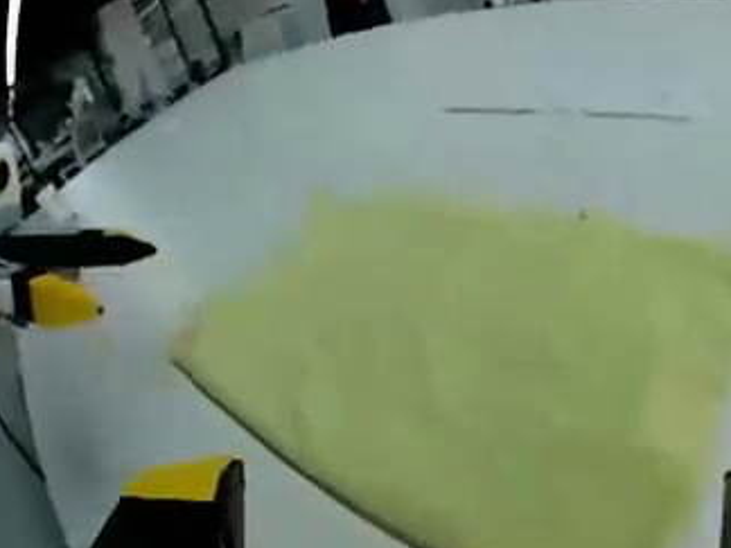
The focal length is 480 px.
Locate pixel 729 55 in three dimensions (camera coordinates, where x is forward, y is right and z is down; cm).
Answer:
(41.3, 43.2, -27.2)

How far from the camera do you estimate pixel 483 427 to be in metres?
0.211

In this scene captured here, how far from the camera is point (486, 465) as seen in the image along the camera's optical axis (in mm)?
195

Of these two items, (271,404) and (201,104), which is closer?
(271,404)

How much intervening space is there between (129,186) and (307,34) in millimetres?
2699

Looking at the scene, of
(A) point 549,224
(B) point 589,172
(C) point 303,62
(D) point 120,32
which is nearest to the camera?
(A) point 549,224

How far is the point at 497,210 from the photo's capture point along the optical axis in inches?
13.16

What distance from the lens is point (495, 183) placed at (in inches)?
14.50

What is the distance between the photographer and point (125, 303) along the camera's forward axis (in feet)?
1.576

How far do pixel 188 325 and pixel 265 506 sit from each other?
0.661 feet

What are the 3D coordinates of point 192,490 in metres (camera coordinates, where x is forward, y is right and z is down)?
(0.093, -0.040, 0.046)

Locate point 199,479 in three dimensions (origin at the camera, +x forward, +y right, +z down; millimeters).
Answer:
(97, -39, 45)

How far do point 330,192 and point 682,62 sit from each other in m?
0.441

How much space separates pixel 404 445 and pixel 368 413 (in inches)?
1.19

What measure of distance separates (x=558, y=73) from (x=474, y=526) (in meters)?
0.530

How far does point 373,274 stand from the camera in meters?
0.336

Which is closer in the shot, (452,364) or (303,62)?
(452,364)

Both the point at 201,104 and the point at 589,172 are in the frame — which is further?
the point at 201,104

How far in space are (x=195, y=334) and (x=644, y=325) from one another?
12.59 inches

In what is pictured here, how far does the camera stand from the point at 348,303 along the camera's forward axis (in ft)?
1.056

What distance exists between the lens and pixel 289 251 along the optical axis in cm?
40.9

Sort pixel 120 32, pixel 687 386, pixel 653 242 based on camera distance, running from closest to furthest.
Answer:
pixel 687 386 < pixel 653 242 < pixel 120 32

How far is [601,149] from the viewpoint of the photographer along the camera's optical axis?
352 mm
